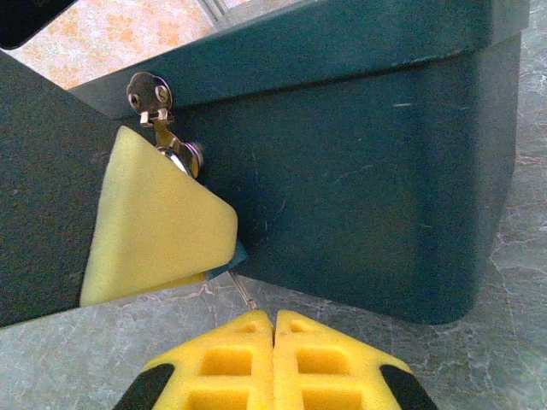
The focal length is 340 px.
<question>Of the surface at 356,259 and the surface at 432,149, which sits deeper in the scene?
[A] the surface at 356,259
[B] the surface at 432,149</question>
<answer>A</answer>
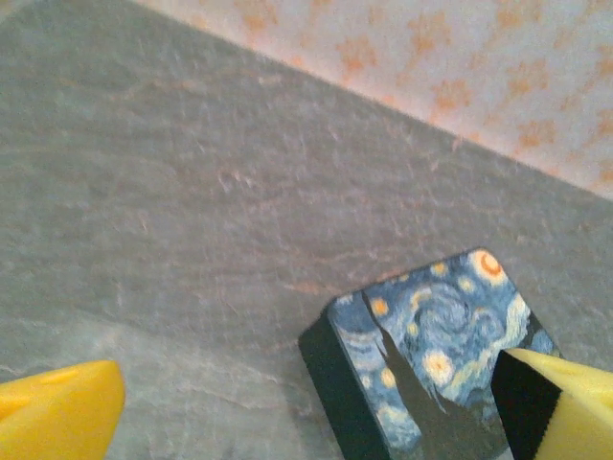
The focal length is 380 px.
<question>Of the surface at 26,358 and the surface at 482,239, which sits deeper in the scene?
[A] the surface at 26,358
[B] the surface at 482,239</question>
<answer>B</answer>
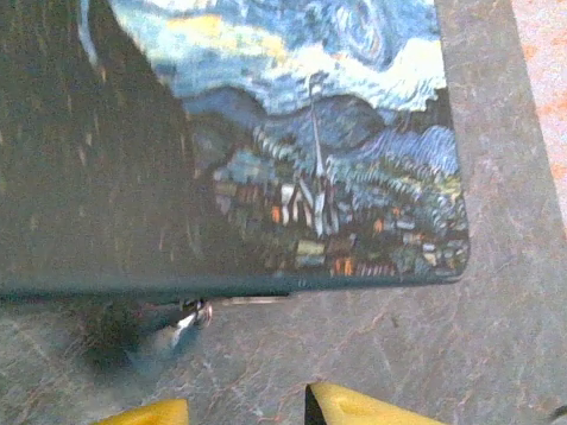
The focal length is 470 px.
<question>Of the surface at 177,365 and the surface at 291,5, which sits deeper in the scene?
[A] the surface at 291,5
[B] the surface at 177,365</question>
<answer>B</answer>
